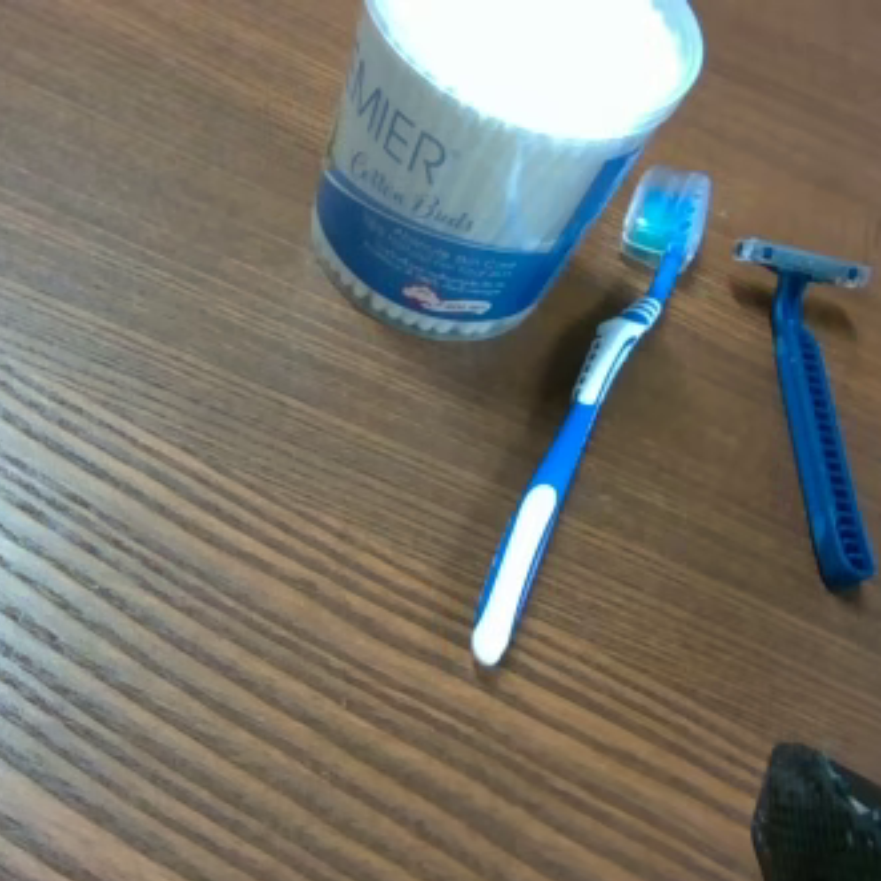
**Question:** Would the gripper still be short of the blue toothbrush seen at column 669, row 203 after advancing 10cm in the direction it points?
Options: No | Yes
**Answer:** Yes

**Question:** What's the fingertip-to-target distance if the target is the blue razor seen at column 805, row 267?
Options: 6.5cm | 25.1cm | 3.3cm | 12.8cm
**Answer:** 25.1cm

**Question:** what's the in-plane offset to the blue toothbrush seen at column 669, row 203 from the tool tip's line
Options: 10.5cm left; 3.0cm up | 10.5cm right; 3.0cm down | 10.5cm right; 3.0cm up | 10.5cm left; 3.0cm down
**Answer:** 10.5cm right; 3.0cm up

